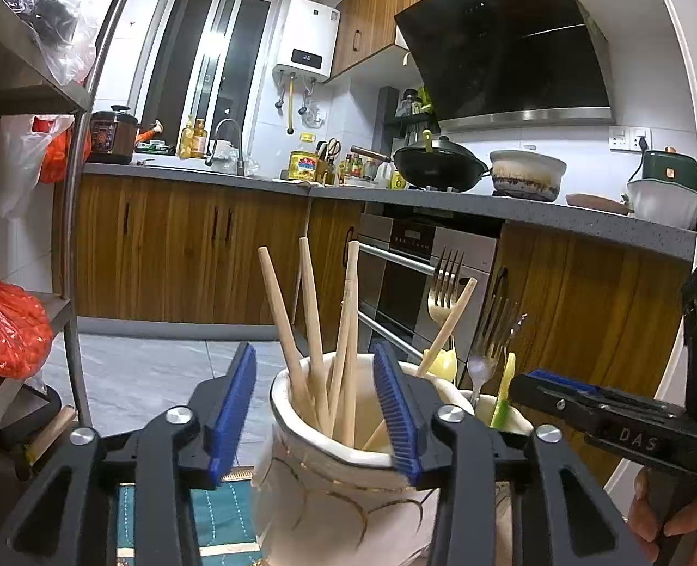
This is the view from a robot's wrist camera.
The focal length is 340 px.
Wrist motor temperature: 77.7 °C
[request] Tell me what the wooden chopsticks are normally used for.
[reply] Picking up and eating food
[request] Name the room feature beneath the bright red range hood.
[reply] The range hood is black, not red; the stove is beneath it
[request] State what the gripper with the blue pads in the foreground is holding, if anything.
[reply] It isn't holding anything; its jaws are open in front of the ceramic holder.
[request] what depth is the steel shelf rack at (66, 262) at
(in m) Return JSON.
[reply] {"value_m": 0.506}
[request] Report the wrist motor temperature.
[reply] 77.7 °C
